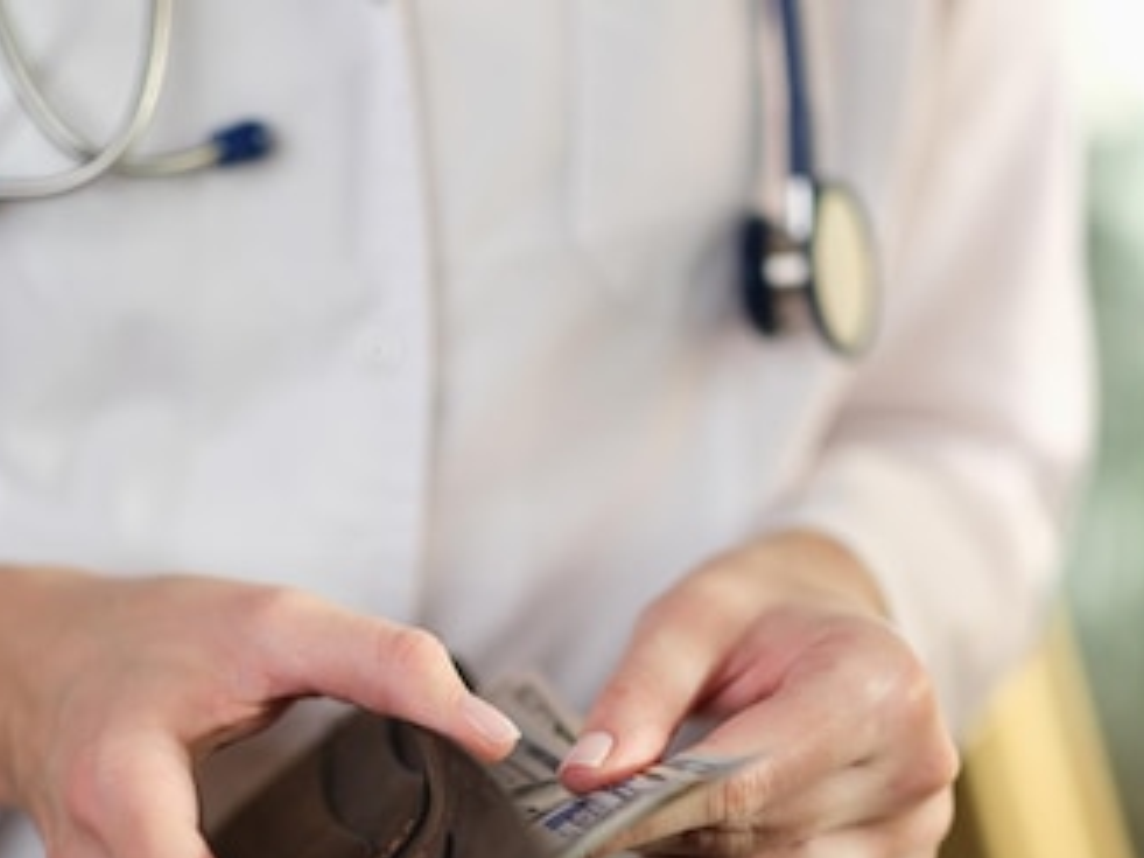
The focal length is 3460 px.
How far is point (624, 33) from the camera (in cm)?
89.1
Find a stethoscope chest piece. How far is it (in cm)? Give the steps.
Location: (816, 271)
Edge pixels: (813, 187), (837, 351)
Size in pixels = √((837 - 813)² + (351 - 187)²) = 166 px
Real size ≈ 4.3 cm
Distance from the camera = focal length × real size / size in pixels = 3460 × 4.3 / 166 = 89.6 cm
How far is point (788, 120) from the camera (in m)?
0.908
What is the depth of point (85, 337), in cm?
87.4
